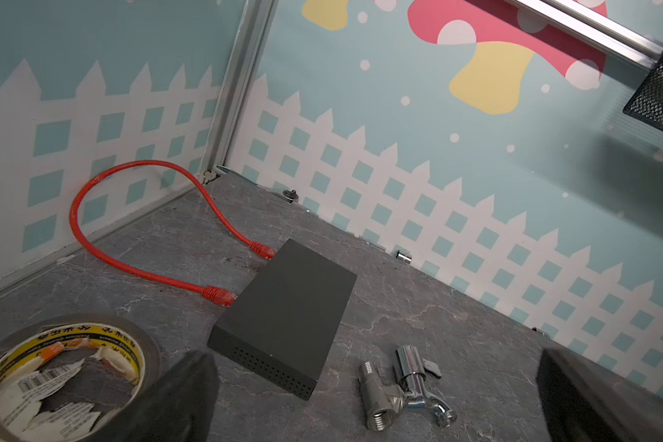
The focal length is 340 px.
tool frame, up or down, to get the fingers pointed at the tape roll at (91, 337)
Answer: Down
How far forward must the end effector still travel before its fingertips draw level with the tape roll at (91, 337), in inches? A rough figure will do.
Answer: 4 inches
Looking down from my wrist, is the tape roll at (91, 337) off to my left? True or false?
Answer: True
